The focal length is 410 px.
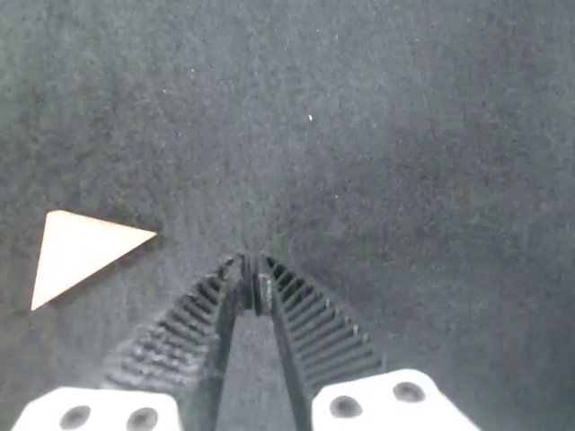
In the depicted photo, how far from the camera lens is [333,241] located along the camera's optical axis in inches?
5.63

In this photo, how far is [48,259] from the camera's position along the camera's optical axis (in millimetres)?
140

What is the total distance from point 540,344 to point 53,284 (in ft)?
0.565

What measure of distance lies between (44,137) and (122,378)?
0.099m

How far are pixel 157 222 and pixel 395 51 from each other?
10.1 cm

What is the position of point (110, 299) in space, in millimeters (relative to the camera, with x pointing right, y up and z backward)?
(-61, -32, -145)

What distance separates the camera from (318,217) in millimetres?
143

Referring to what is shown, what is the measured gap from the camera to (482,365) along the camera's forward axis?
5.73 inches

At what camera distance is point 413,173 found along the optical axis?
14.1 centimetres

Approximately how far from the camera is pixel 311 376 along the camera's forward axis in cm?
8.2

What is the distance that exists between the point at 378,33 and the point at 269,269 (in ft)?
0.288

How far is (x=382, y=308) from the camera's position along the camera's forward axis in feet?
0.473

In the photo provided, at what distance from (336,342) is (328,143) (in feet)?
0.239

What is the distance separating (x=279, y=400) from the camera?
146 millimetres

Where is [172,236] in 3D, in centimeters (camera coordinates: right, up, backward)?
(-3.9, -1.0, -14.3)

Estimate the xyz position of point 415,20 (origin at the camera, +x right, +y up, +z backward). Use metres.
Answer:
(0.045, 0.064, -0.138)

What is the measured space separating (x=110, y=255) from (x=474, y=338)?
0.427 ft

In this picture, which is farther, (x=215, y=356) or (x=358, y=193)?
(x=358, y=193)

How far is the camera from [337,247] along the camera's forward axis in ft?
0.469

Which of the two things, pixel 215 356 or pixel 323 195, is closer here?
pixel 215 356

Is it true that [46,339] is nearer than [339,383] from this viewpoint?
No
